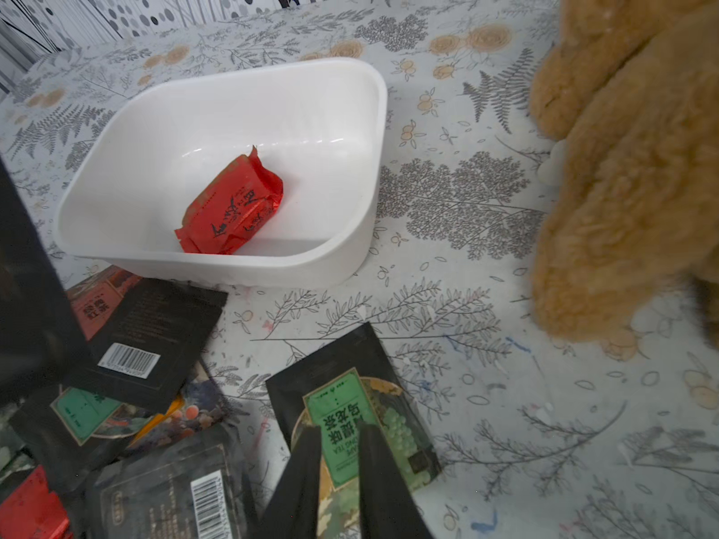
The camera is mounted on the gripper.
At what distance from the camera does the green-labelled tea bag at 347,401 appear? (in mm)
approx. 184 millimeters
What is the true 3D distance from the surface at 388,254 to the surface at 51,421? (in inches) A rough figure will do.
approx. 10 inches
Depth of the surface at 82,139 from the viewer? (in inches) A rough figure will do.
approx. 15 inches
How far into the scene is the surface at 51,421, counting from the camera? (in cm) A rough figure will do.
approx. 18 centimeters
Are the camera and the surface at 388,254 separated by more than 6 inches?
yes
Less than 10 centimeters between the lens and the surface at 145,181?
no
